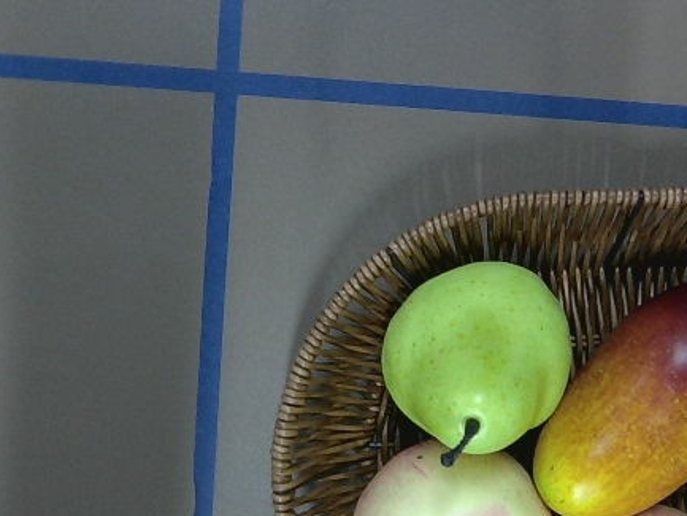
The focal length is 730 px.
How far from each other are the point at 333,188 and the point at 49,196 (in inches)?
5.04

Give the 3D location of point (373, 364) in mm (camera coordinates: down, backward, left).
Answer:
(47, -322, -13)

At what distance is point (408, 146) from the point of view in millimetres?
331

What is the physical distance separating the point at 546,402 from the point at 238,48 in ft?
0.658

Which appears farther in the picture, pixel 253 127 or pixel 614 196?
pixel 253 127

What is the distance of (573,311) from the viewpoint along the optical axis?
0.327 m

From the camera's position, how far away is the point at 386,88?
1.080 ft

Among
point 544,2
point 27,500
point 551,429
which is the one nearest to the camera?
point 551,429

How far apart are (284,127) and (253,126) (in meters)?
0.014

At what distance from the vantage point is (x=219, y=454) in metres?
0.344

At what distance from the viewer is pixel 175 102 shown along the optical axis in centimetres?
33.2

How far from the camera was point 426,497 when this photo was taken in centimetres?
27.1

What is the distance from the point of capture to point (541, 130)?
0.329 meters

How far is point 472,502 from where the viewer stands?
0.266 m

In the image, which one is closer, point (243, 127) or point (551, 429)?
point (551, 429)

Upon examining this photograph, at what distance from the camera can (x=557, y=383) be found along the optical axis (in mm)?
275

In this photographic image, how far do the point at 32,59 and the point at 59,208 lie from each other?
0.219 feet

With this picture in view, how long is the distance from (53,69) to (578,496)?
0.284 m

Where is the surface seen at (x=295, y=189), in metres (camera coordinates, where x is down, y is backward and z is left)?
(-0.031, -0.334, 0.021)

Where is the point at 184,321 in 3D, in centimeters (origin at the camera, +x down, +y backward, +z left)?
(2.9, -34.0, 7.3)

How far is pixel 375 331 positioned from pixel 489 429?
0.082m

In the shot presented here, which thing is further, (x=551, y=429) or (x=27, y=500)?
(x=27, y=500)

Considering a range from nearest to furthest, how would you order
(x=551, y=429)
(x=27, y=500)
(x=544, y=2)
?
1. (x=551, y=429)
2. (x=544, y=2)
3. (x=27, y=500)
